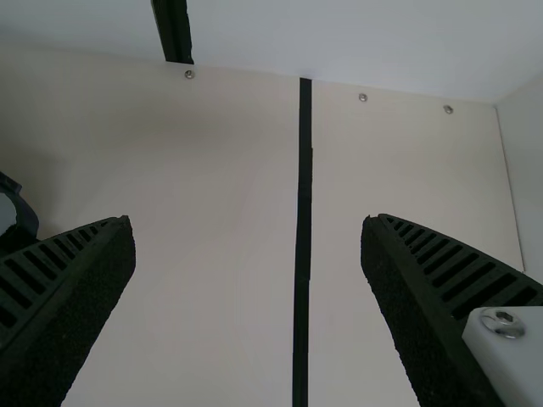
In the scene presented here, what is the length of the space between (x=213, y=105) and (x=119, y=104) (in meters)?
0.125

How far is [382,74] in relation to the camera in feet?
1.585

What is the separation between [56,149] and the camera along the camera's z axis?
41.4cm

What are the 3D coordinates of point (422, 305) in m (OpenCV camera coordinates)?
(0.033, 0.023, 0.073)

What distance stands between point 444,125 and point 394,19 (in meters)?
0.193

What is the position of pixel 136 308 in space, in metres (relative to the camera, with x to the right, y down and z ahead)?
(-0.153, 0.118, 0.372)

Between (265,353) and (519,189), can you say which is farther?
(519,189)

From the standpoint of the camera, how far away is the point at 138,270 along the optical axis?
0.385 meters

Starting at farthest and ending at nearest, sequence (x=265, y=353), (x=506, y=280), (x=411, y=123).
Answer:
(x=411, y=123) > (x=265, y=353) > (x=506, y=280)

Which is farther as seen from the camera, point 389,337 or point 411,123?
point 411,123

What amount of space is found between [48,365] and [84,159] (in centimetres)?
40.6

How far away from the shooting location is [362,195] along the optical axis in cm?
45.4

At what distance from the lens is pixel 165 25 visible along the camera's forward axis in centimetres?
41.2

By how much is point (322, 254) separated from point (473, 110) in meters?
0.349

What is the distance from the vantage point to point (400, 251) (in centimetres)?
9.1

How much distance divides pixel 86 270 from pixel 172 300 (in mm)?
319

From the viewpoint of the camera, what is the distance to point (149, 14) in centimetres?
39.9

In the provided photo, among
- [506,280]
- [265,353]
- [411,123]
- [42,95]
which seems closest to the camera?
[506,280]

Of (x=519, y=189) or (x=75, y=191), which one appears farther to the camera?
(x=519, y=189)

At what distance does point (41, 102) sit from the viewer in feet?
1.410

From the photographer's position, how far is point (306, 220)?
0.432 metres

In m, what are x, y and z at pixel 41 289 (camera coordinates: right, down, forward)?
(-0.054, 0.020, 0.076)

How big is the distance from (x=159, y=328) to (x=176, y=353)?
3.2cm
